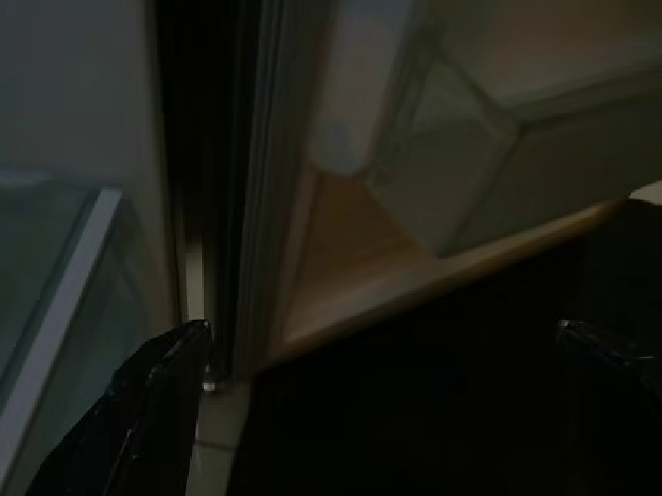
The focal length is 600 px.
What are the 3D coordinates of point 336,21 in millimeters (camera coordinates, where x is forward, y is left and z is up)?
(277, -2, 104)

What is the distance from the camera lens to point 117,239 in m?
0.340

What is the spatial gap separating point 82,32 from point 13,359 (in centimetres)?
14.2

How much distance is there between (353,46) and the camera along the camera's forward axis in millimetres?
287

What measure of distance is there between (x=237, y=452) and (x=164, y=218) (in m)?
0.277

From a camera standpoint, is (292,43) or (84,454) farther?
(292,43)

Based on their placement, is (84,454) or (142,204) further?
(142,204)

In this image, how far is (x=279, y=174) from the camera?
34.7 centimetres

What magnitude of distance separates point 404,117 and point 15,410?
0.248m

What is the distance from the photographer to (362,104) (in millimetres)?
310

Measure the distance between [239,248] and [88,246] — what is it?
4.66 inches

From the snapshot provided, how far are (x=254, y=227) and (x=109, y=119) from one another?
0.119m

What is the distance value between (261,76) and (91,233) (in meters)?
0.117

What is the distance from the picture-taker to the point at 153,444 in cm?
7.7

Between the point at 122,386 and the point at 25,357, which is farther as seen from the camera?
the point at 25,357

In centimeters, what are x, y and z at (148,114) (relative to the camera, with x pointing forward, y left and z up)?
(29.7, 8.9, 6.5)

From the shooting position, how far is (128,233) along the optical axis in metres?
0.350

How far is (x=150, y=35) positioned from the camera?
0.269m

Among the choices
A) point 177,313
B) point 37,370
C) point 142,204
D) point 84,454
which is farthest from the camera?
point 177,313

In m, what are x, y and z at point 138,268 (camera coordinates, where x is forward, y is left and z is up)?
(0.380, 0.121, -0.013)

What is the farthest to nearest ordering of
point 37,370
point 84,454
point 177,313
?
point 177,313 → point 37,370 → point 84,454

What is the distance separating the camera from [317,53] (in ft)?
0.946

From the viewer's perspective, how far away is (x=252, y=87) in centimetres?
29.5
